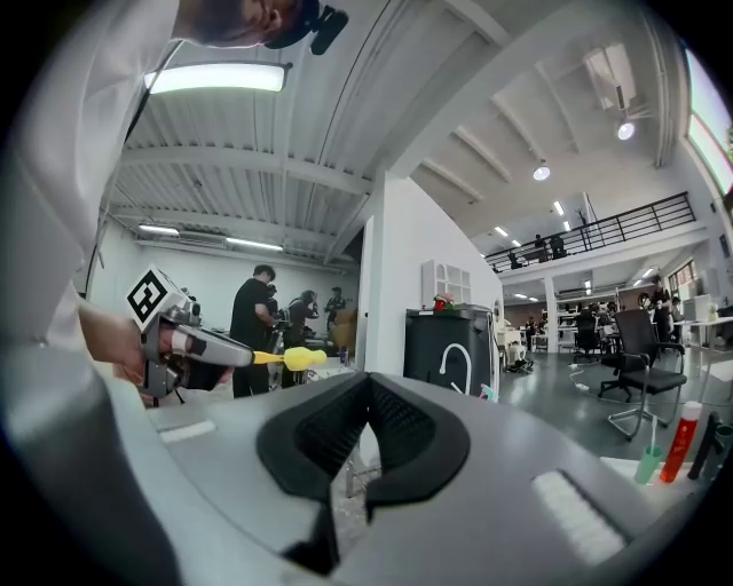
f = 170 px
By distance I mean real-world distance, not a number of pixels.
| the spot at pixel [235, 197] ↔ the spot at pixel [372, 139] distance | 2.39 metres |
| range to the spot at pixel [431, 219] | 2.86 metres |
| distance from camera to the spot at pixel [235, 197] | 2.21 metres |
| camera-to-spot at pixel [344, 141] distance | 1.43 metres |
| depth of the spot at pixel [501, 256] | 5.23 metres |
| the spot at pixel [452, 235] farther than the spot at pixel [372, 139] by | 1.72 metres |
| dist the spot at pixel [431, 219] to the spot at pixel [344, 141] | 1.98 metres |
| the spot at pixel [215, 310] camera distance | 3.26 metres |
